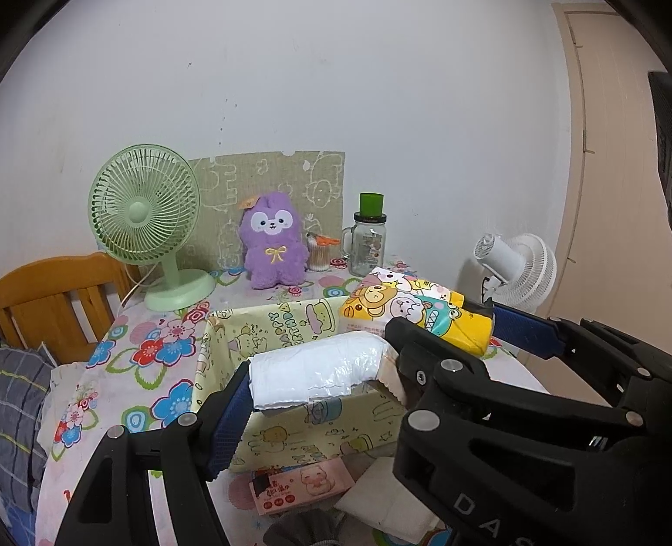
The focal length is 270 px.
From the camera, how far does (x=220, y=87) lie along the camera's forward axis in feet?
1.545

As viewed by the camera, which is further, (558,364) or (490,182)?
(558,364)

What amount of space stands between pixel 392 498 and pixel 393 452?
8.2 centimetres

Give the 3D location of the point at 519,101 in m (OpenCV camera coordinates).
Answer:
(0.672, -0.660, 0.668)

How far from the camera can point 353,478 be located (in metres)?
0.197

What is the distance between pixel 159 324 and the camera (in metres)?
0.413

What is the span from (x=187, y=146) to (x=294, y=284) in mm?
421

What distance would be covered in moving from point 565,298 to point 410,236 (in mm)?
872

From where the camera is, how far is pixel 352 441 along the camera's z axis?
8.04 inches

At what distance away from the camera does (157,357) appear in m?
0.335

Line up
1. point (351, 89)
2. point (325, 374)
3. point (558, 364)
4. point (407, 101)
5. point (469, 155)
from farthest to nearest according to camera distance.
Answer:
1. point (558, 364)
2. point (469, 155)
3. point (407, 101)
4. point (351, 89)
5. point (325, 374)

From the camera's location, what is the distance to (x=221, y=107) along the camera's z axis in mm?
495

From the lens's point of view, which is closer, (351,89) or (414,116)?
(351,89)

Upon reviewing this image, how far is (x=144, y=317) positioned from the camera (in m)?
0.428

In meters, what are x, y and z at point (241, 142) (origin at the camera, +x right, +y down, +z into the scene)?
(-0.217, -0.308, 0.546)

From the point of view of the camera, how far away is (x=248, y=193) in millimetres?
599

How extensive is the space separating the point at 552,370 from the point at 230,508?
4.666ft

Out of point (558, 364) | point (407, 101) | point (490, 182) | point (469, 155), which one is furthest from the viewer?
point (558, 364)

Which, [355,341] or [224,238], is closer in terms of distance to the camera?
[355,341]

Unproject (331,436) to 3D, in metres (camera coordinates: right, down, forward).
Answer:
(-0.004, 0.132, 0.189)

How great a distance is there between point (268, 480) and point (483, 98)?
104.2cm

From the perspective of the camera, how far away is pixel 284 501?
16.3 centimetres

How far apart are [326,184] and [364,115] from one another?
0.212 metres
